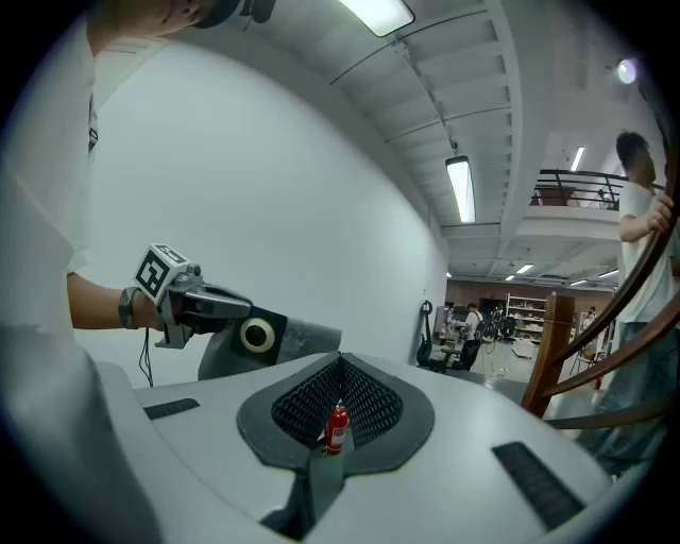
Q: What's the depth of point <413, 253> in this frame (centimetres)?
A: 169.5
Q: Okay, point <282, 284> versus point <372, 200>: which one's closer to the camera?
A: point <282, 284>
Q: Give the 3D distance separating point <282, 284> and point <413, 253>. (Unit: centimetres)
A: 149.0
Q: How far does point <350, 238> lie from the point of view of this shot (centimetres)?
A: 94.5
Q: Say the depth of point <400, 159>. (Unit: centimetres)
A: 143.9
